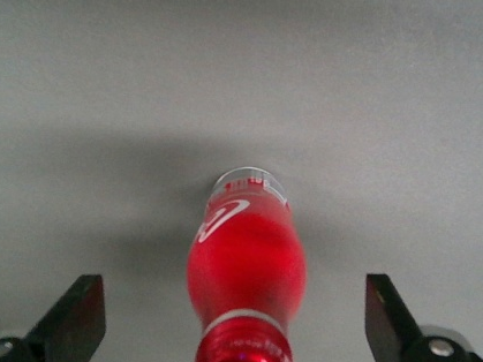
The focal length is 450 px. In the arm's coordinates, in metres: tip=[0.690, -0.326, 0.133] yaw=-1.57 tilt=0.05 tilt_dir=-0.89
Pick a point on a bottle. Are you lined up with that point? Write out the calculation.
Bottle: at (243, 308)
Where the gripper would land: (229, 282)
Offset right in the picture ≈ 0.005 m
Offset up in the picture ≈ 0.002 m
Picture right, in the arm's axes = (cos(yaw), sin(yaw)) = (cos(-1.57), sin(-1.57)) = (0.001, -1.000)
Picture up, in the arm's axes = (-sin(yaw), cos(yaw)) = (1.000, 0.001)
Move = offset right * picture right + offset up * picture up = 0.005 * (0.001, -1.000) + 0.002 * (1.000, 0.001) = (0.002, -0.005) m
Target = tip + move = (0.690, -0.326) + (0.002, -0.005) = (0.692, -0.331) m
Distance to move = sqrt(0.002^2 + (-0.005)^2) = 0.005 m
Lined up (within 0.02 m)? 0.005 < 0.02, so yes
